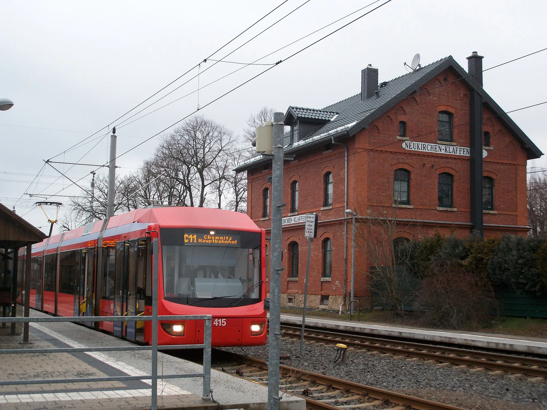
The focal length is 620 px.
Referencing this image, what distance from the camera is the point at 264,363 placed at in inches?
474

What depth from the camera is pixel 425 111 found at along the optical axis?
31.2m

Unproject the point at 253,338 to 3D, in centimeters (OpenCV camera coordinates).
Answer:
(-39, 265, 1230)

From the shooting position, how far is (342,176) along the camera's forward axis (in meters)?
30.2

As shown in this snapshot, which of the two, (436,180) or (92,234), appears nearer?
(92,234)

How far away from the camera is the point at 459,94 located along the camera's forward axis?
105 feet

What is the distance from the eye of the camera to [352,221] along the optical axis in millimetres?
28844

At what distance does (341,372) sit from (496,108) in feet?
80.5

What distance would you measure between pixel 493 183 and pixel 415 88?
681cm

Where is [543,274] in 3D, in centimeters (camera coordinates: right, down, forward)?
(897, 229, 2055)

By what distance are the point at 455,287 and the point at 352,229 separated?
7461 mm

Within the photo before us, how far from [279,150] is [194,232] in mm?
5597

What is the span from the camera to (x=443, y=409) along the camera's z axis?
8.17 meters

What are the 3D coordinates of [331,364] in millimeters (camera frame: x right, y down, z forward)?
(1210, 3304, 12836)

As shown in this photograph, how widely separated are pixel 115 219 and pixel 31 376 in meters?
8.02

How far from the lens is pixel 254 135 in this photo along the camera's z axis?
181 ft

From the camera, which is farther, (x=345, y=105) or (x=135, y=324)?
(x=345, y=105)

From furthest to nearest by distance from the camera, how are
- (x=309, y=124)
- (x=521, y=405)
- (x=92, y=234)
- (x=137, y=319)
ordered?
1. (x=309, y=124)
2. (x=92, y=234)
3. (x=521, y=405)
4. (x=137, y=319)

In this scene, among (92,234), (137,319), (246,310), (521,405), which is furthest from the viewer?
(92,234)

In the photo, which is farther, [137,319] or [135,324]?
[135,324]

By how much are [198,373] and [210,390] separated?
64cm

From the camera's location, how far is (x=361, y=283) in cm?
2880

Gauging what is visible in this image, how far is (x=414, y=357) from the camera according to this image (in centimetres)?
1380
